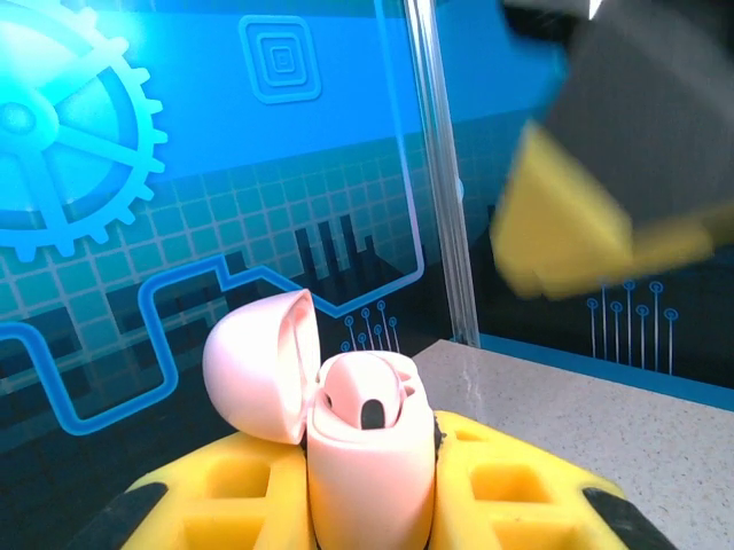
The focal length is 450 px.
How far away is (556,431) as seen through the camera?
22.60 inches

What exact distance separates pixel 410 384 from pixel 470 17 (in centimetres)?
78.1

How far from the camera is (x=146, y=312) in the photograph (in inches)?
21.42

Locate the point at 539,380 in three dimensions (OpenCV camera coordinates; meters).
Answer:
(0.269, 0.166, 0.693)

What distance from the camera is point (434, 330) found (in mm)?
882

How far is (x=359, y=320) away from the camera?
0.760 meters

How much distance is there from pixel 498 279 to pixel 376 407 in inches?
31.71

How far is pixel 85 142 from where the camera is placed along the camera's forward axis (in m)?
0.491

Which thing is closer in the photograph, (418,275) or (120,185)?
(120,185)

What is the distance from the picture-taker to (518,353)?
815 mm

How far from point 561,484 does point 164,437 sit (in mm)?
608

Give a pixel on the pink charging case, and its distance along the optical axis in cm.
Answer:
[367,458], 6.6 cm

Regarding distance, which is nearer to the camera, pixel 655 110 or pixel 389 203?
pixel 655 110

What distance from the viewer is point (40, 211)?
0.469 metres

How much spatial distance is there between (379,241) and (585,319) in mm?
366

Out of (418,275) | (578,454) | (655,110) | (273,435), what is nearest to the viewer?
(273,435)

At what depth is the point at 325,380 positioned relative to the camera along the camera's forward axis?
76 millimetres

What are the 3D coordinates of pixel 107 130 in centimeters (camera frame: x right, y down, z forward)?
(-29.5, -16.4, 50.2)
